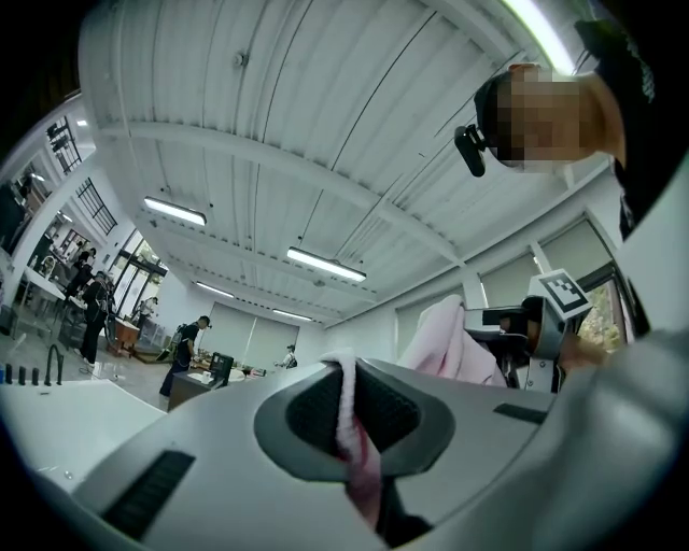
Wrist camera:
1. How far is the point at [281, 174] from where the picture was taken?
Maybe 1.51 metres.
2. quick check: the point at [365, 144] or the point at [459, 227] closer to cam?
The point at [365, 144] is nearer the lens.
3. How far is the point at [331, 205] from where the picture was taken?
It's about 1.81 metres away.
4. what is distance between the point at [394, 160] and the point at [365, 193]
About 0.42 metres.
5. Please compute the straight-line distance between the point at [331, 205] and the point at [281, 174].
It's about 0.65 metres.
6. Along the viewing direction, how far away is the point at [365, 193]?
The camera is 1.54 metres from the point at [365, 193].
7. 2 metres — is the point at [411, 291] closer than that to the camera? Reply YES or NO.
NO.
